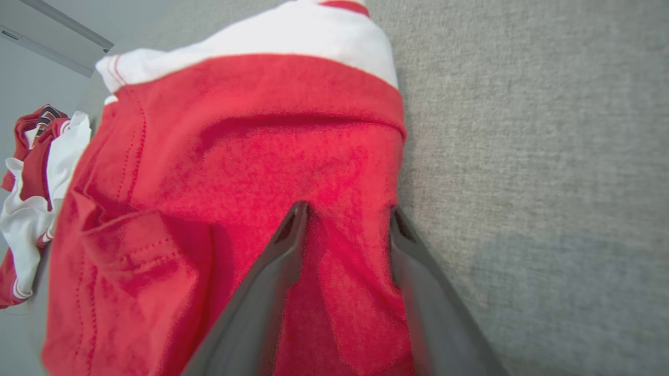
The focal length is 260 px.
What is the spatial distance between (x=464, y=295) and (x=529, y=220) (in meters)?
0.030

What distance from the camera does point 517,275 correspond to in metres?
0.075

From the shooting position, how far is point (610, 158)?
0.072m

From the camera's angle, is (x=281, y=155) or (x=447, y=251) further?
(x=281, y=155)

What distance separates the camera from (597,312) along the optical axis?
0.066 metres

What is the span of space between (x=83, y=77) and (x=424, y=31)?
3.544 ft

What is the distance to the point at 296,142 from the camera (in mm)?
104

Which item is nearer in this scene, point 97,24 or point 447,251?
point 447,251

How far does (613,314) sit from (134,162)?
17.9 centimetres

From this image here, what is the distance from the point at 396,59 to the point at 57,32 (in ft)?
3.588

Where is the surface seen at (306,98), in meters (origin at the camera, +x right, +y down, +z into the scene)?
(-0.010, -0.032, 0.095)

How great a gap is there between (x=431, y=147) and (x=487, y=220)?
0.103ft

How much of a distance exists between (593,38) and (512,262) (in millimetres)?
80

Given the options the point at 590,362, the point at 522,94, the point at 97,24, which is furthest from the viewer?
the point at 97,24

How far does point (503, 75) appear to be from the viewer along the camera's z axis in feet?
0.298

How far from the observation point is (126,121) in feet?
0.388

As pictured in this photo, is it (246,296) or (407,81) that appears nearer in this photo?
(246,296)

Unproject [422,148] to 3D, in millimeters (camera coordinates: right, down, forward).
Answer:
(33, -14, 97)

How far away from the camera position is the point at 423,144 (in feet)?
0.318

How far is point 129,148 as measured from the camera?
0.116m

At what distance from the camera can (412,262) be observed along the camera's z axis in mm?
74

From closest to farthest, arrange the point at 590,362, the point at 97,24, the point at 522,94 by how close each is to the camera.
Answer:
the point at 590,362
the point at 522,94
the point at 97,24

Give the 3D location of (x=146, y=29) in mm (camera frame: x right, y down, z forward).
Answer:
(-206, -171, 273)
